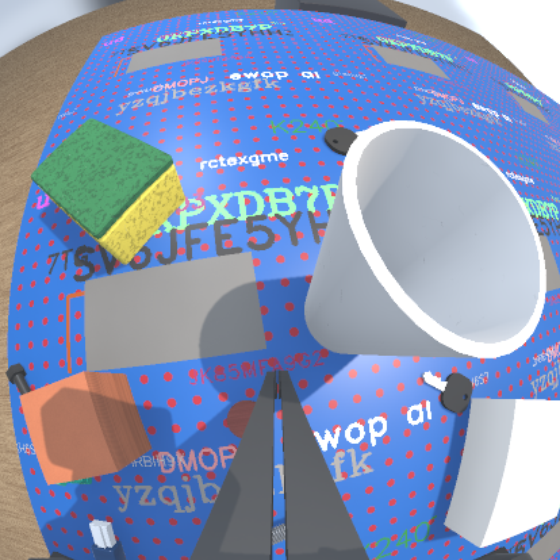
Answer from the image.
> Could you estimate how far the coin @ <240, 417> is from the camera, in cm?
approx. 12.8 cm
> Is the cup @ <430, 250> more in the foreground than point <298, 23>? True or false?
true
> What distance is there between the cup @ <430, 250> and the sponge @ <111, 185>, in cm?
approx. 15.1 cm
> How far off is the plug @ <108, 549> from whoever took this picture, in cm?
approx. 8.3 cm
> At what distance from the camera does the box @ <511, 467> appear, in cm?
approx. 9.3 cm
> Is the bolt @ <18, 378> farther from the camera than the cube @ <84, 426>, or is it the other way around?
the bolt
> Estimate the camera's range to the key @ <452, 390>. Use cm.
approx. 14.1 cm
